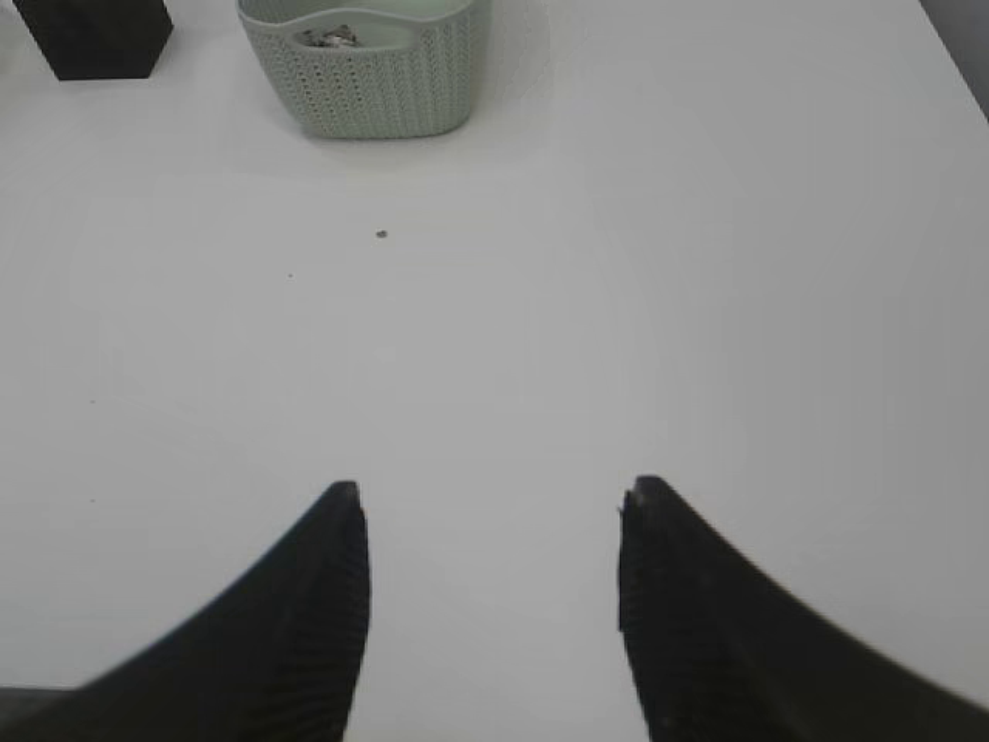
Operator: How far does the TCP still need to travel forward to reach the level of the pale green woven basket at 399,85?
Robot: ~393 mm
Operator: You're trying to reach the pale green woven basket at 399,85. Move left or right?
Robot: Left
